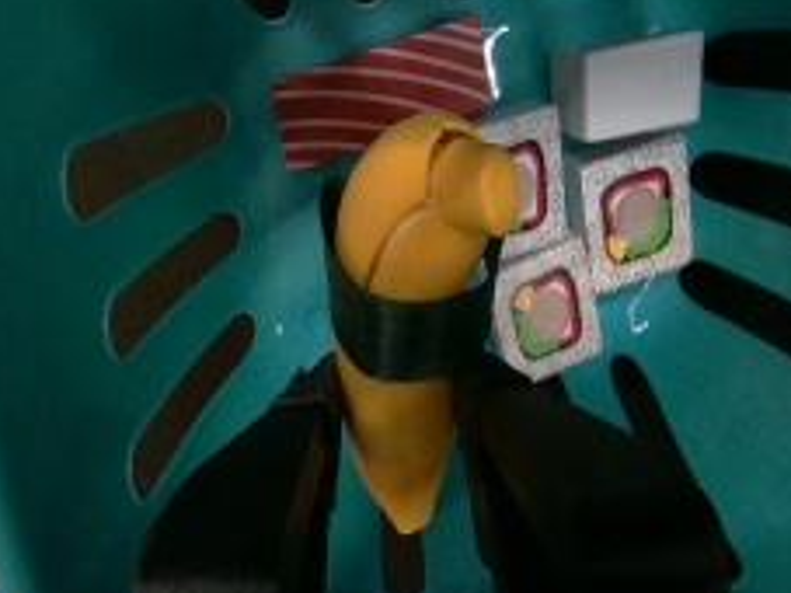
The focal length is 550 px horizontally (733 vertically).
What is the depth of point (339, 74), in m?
0.194
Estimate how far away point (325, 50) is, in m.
0.197
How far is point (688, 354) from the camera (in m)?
0.212
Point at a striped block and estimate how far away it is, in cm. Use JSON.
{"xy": [325, 113], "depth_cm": 19.8}
